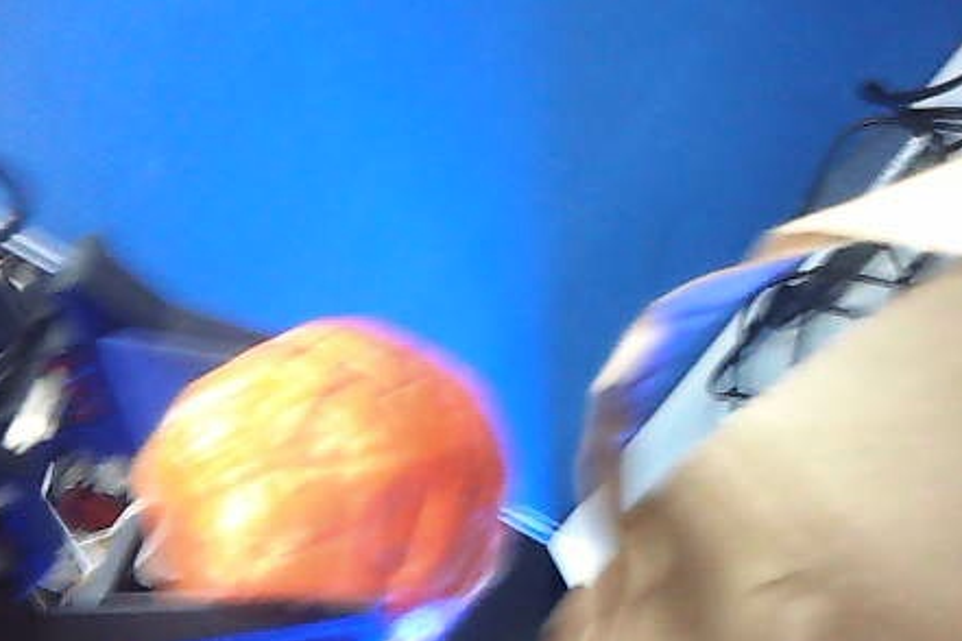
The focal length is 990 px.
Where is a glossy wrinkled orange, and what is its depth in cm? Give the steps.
Position in the image: (330, 469)
Endpoints: (142, 449), (505, 473)
Size in pixels = √((505 - 142)² + (473 - 449)²) = 364 px
True size ≈ 7.4 cm
Depth = focal length · true size / size in pixels = 990 · 7.4 / 364 = 20.1 cm
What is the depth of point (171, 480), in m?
0.20
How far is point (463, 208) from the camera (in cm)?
54.2
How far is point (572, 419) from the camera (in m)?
0.62
